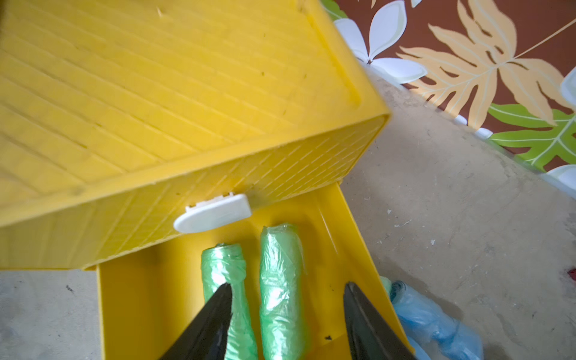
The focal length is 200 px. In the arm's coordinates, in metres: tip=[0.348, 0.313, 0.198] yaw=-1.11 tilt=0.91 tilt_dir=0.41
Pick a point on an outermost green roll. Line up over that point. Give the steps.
Outermost green roll: at (280, 260)
Going straight down, the gripper lands at: (281, 289)
Error right in the picture ≈ -0.001 m
Error up in the picture ≈ 0.021 m
Picture right, in the arm's axes = (cos(yaw), sin(yaw)) = (cos(-1.11), sin(-1.11)) = (0.445, -0.896)
Picture up, in the arm's axes = (-sin(yaw), cos(yaw)) = (0.896, 0.445)
Move = error right × picture right + error up × picture up = -0.001 × (0.445, -0.896) + 0.021 × (0.896, 0.445) = (0.018, 0.010) m
New position = tip + move = (0.348, 0.313) + (0.018, 0.010) = (0.366, 0.323) m
Distance to move = √(0.018² + 0.010²) = 0.021 m
Lined up before moving (within 0.02 m)? 0.021 ≥ 0.02, so no
